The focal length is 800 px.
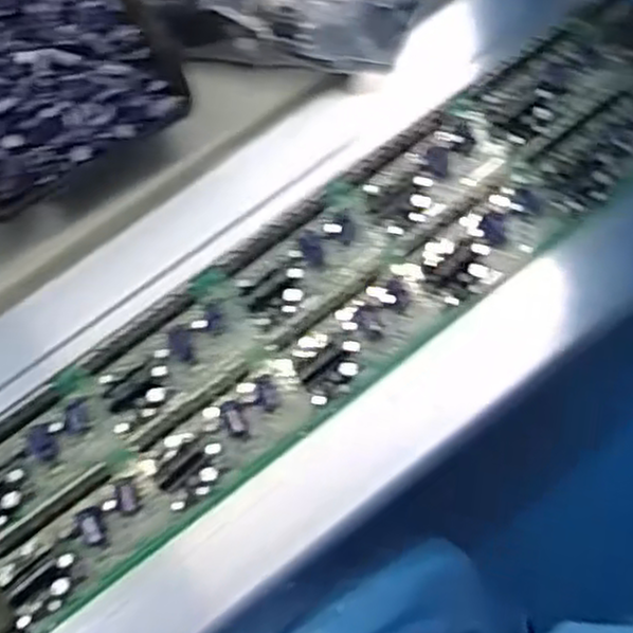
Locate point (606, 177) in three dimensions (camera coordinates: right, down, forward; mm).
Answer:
(150, -74, 415)

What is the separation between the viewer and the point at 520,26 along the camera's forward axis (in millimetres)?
443

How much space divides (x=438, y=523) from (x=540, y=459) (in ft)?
0.272

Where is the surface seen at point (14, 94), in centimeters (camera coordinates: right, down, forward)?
(-15.3, -11.3, 39.0)

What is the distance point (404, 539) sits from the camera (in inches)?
22.71

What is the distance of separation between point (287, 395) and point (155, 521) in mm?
87

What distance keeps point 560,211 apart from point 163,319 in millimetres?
213

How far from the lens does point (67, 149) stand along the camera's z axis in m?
0.381

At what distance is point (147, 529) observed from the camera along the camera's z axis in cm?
39.9

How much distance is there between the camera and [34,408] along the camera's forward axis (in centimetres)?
39.6

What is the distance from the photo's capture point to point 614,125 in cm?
43.1

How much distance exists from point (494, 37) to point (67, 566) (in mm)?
356

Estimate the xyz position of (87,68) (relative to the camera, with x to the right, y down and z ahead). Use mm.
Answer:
(-115, -125, 386)

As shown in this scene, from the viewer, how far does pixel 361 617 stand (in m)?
0.565

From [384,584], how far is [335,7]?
1.264 feet

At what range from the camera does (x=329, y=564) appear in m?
0.575

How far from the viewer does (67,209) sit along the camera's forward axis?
41.6 cm
